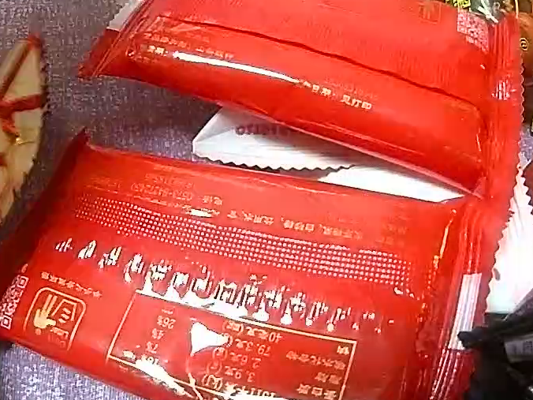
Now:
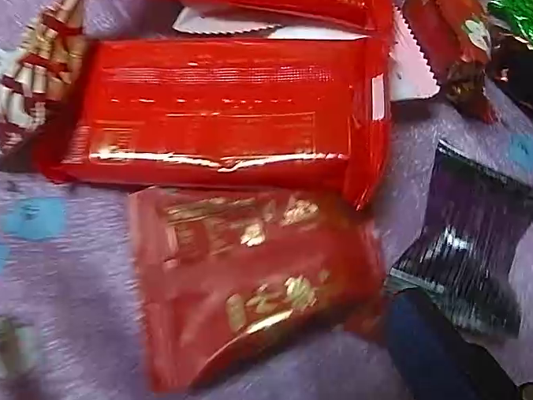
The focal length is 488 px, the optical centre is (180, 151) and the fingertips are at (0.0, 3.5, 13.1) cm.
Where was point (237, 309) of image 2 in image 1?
out of view
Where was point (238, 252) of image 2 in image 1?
out of view
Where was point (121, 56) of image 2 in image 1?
[103, 173]
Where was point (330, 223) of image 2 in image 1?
out of view
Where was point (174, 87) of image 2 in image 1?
[161, 244]
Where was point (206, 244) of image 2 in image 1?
out of view
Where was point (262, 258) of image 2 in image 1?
out of view
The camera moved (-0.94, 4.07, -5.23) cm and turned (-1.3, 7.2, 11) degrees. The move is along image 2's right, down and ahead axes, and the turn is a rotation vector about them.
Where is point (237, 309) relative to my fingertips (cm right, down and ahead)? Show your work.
Match in image 1: out of view, so can't triangulate
Depth: about 11.2 cm
Right of the camera: about 1.4 cm
Down from the camera: about 3.8 cm
From the fingertips = (right, down, depth) - fingertips = (1.4, 3.8, 11.2) - (0.0, 3.5, 13.1) = (1.4, 0.3, -1.9) cm
Is that point where the fingertips would close? yes
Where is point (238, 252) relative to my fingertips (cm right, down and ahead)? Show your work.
Match in image 1: out of view, so can't triangulate
Depth: about 12.0 cm
Right of the camera = (x - centre x) * depth / focal length = (238 - 180) * 12.0 / 488 = 1.4 cm
Down from the camera = (y - centre y) * depth / focal length = (252 - 151) * 12.0 / 488 = 2.5 cm
From the fingertips = (right, down, depth) - fingertips = (1.4, 2.5, 12.0) - (0.0, 3.5, 13.1) = (1.4, -1.0, -1.1) cm
Is that point where the fingertips would close? maybe
